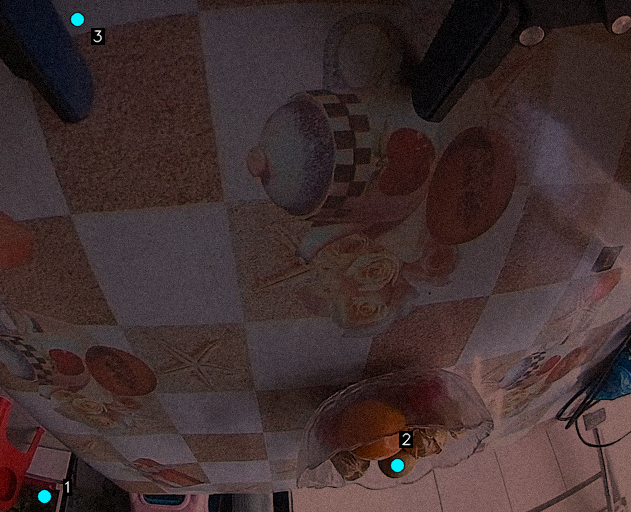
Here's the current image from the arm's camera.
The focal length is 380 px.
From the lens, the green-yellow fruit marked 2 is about 21.7 cm away.
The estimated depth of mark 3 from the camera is 7.9 cm.
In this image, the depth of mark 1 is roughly 133.1 cm.
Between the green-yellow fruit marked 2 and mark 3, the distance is 27.8 cm.
